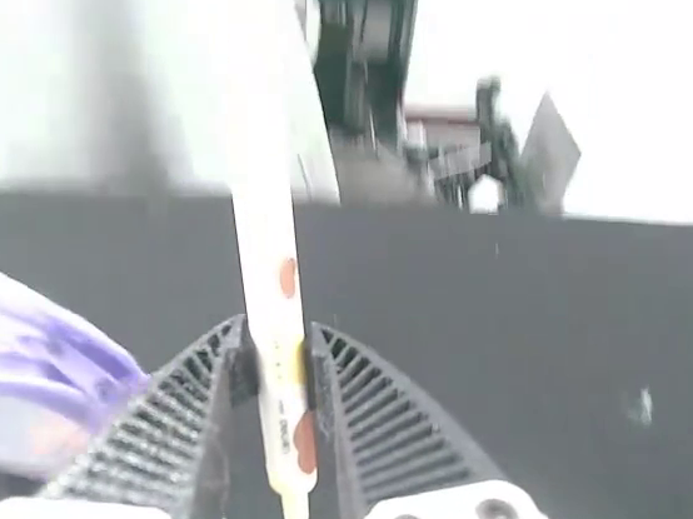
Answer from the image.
1. Distance from camera: which is greater, the spot at (x=504, y=365) or the spot at (x=188, y=208)?
spot at (x=188, y=208)
2. does the camera sit more than 90 centimeters from the spot at (x=355, y=294)
no
3. Tell me the distance from the camera to the spot at (x=627, y=448). Give it in centimetres. Leave out the unit.
32.3
4. Let me know the depth of the spot at (x=526, y=418). Give it in centimetres. Leave out the unit.
33.3
5. Distance of the spot at (x=330, y=226) relative to the spot at (x=504, y=365)? Give it in centimetres. Leave out the unit.
16.5
6. the depth at the spot at (x=488, y=344)? Give it in centimetres. Leave out the unit.
36.7
7. Measure how far the spot at (x=188, y=208) and the spot at (x=355, y=294) are from each other. Give it in centimetres. Leave out the unit.
15.7
